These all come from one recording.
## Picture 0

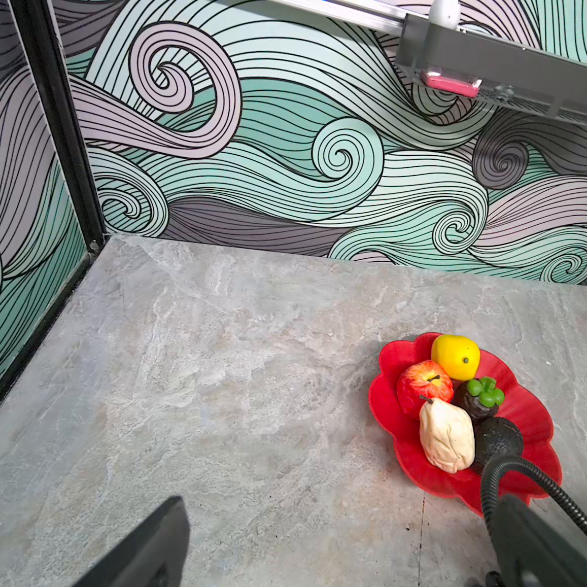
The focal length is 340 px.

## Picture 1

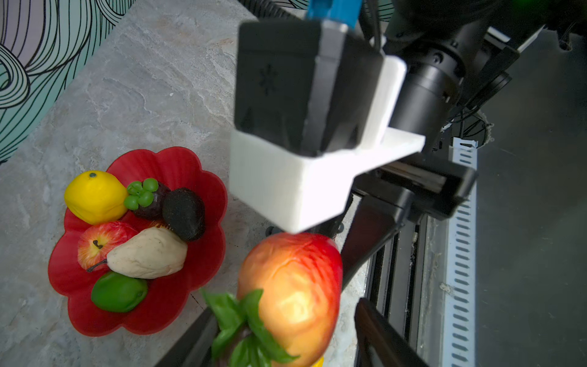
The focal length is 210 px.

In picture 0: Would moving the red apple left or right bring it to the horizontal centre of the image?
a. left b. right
a

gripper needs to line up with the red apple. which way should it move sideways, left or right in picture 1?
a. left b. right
a

